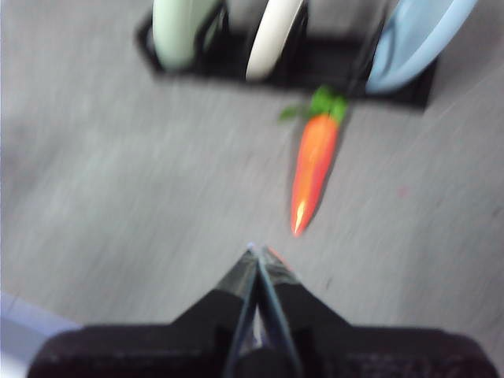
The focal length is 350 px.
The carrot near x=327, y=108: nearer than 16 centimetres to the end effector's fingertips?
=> Nope.
